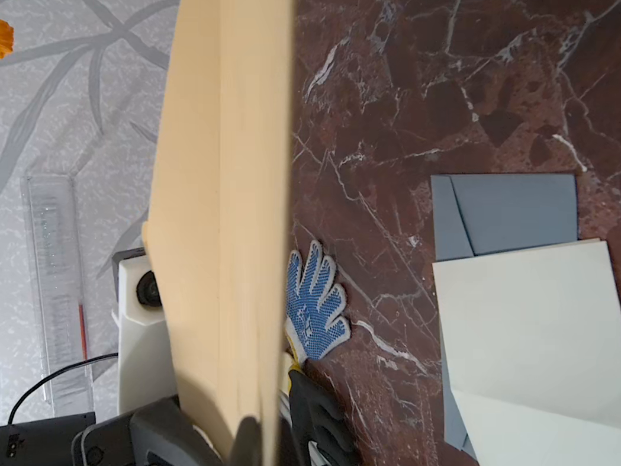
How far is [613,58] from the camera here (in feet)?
0.745

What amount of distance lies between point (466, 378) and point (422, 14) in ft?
0.910

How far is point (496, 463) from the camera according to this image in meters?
0.344

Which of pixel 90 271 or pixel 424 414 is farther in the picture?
pixel 90 271

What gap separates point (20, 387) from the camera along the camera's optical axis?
62.2 cm

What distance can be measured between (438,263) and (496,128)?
0.113 metres

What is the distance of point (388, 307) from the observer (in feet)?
1.443

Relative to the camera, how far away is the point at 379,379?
47.5cm

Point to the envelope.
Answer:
[229,186]

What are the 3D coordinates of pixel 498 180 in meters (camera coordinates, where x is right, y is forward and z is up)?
(0.130, 0.300, 0.036)

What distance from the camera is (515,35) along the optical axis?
0.269 meters

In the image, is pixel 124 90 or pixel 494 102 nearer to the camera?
pixel 494 102

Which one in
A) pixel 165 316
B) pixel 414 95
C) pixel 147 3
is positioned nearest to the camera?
pixel 165 316

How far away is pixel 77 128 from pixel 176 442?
0.590 meters

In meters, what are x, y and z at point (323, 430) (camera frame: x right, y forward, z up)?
(0.013, 0.577, -0.252)

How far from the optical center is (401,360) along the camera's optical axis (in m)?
0.434

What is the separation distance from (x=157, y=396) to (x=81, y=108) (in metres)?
0.553

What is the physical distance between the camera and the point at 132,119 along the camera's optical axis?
63.6 centimetres
